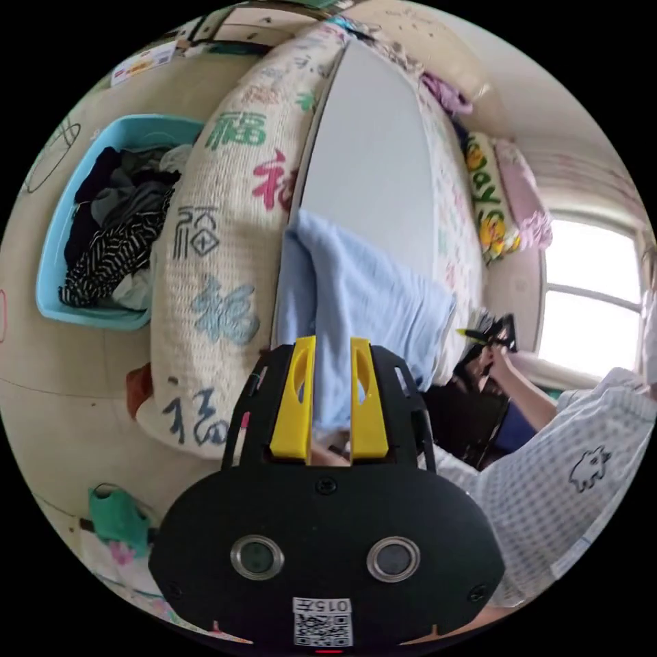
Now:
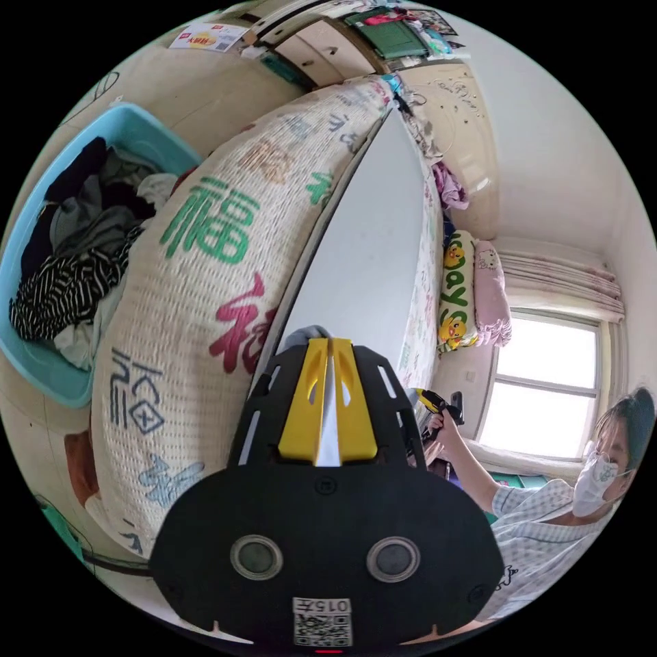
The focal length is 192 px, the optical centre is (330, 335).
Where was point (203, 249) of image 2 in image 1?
[236, 141]
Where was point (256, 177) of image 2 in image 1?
[257, 104]
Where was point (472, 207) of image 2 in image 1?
[478, 110]
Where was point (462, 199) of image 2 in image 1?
[464, 103]
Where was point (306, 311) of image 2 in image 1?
[321, 167]
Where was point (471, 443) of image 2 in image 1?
[530, 358]
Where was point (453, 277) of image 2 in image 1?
[480, 178]
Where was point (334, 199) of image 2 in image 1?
[320, 106]
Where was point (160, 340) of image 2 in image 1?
[215, 190]
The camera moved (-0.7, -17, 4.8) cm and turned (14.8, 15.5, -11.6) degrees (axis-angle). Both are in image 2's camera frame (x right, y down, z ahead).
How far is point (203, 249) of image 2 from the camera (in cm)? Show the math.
Same point in image 1: (236, 141)
Lens distortion: too large to triangulate
Depth ≈ 14.8 cm
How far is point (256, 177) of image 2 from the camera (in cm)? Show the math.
Same point in image 1: (257, 104)
Lens distortion: too large to triangulate
Depth ≈ 17.5 cm
